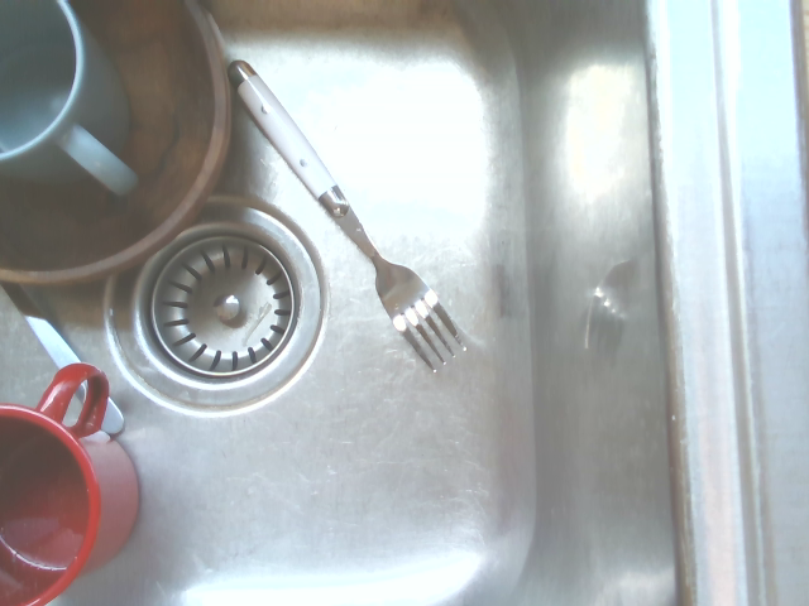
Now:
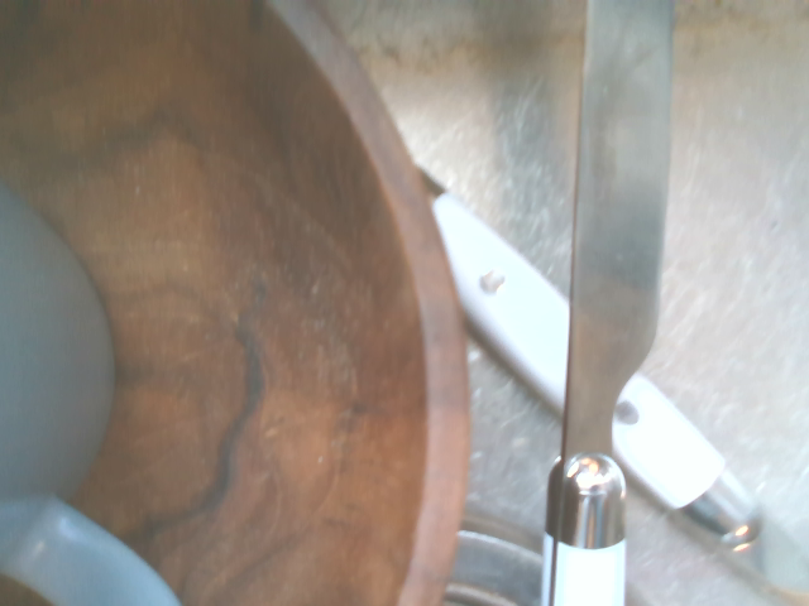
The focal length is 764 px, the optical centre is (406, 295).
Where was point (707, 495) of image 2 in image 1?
[335, 187]
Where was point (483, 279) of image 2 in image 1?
[267, 100]
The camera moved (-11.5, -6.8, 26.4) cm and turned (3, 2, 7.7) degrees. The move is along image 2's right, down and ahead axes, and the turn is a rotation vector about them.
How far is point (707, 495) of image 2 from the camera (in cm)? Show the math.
In image 1: (335, 187)
Lens distortion: small
Corrected for the turn = (335, 187) rotated by (-3, -2, -7.7) degrees = (297, 239)
Disparity in x = 297 - 707 = -410 px
Pixels from centre = 297 - 406 = -109 px
Depth = (focal length · move right - pixels from centre · move ahead) / disparity = (764 · (-11.5) - (-109) · 26.4) / (-410) = (-8786 - (-2877.6)) / (-410) = -5908.4 / (-410) = 14.4 cm
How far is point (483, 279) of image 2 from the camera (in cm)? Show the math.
In image 1: (267, 100)
Lens distortion: small
Corrected for the turn = (267, 100) rotated by (-3, -2, -7.7) degrees = (219, 163)
Disparity in x = 219 - 483 = -264 px
Pixels from centre = 219 - 406 = -187 px
Depth = (focal length · move right - pixels from centre · move ahead) / disparity = (764 · (-11.5) - (-187) · 26.4) / (-264) = (-8786 - (-4936.8)) / (-264) = -3849.2 / (-264) = 14.6 cm
